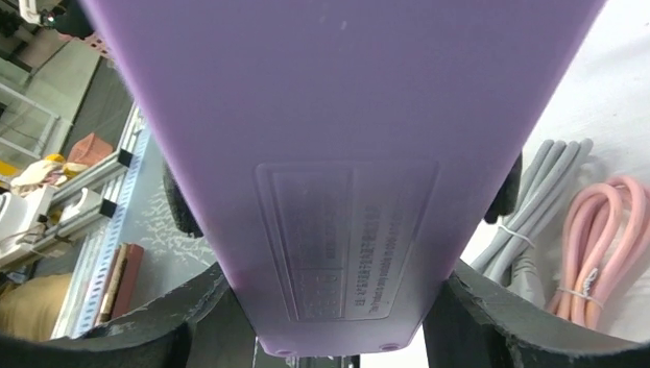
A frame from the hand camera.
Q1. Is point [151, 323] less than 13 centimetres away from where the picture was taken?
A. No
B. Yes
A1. B

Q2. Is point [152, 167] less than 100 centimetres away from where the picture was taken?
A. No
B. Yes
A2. B

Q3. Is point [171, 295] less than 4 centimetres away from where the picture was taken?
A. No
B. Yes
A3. A

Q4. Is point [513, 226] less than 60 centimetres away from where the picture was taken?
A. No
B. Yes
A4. B

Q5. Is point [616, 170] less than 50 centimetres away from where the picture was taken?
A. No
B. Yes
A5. B

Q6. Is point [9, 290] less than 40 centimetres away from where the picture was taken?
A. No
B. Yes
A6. A

